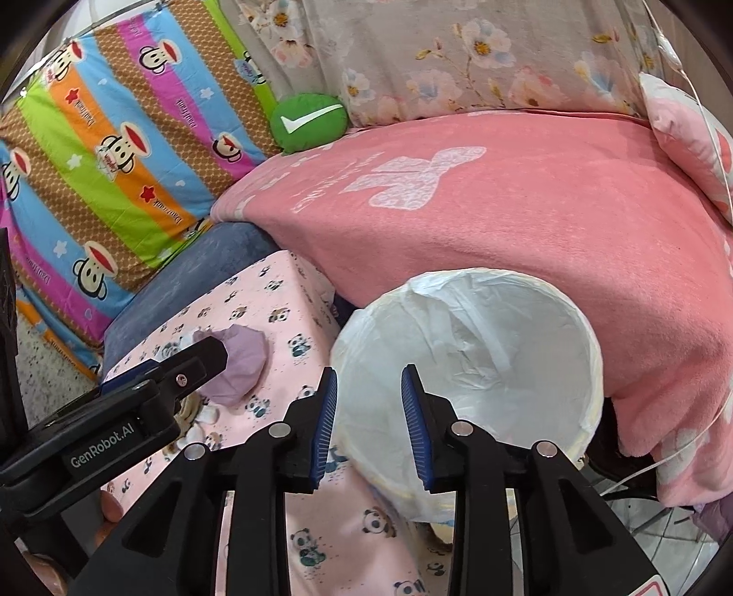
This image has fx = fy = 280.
In this image, the depth of the surface at <189, 131> is roughly 77.8 centimeters.
From the surface at <360, 341> to the surface at <189, 131> it is 110.9 centimeters.
The estimated depth of the surface at <567, 146> from the camera is 37.3 centimeters.
